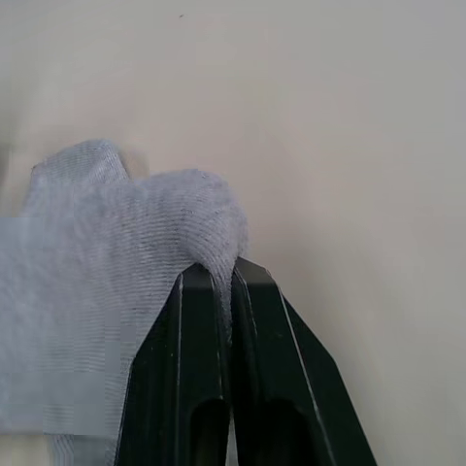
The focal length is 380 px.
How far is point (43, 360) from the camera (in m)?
0.144
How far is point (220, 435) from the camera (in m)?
0.060
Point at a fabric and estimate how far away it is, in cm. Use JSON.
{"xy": [26, 313], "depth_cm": 15.1}
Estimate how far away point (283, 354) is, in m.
0.063
